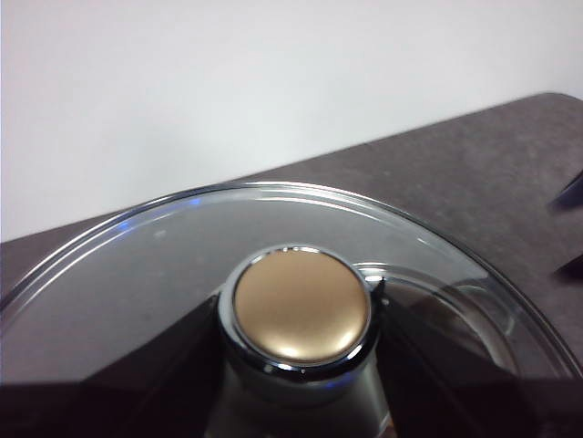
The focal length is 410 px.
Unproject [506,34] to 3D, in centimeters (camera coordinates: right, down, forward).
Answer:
(43.9, -39.2, 87.9)

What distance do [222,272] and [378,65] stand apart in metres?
0.729

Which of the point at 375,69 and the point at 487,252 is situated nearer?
the point at 487,252

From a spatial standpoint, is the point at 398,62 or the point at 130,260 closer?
the point at 130,260

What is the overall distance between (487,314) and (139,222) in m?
0.156

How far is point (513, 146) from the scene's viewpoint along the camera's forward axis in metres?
0.910

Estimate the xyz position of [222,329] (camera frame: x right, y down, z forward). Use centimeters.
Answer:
(-1.9, 2.8, 10.4)

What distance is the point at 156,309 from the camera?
0.556 feet

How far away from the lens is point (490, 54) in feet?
2.946

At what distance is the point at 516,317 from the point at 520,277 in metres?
0.516

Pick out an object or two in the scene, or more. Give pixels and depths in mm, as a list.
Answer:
- lid [183, 264]: 183 mm

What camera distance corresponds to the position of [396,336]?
4.00 inches

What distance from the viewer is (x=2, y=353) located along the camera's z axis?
0.495 ft

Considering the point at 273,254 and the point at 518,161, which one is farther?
the point at 518,161

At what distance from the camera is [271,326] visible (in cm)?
9.9

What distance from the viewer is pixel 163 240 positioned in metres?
0.189

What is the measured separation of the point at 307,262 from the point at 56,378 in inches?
4.13

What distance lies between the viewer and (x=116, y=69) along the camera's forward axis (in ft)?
2.043
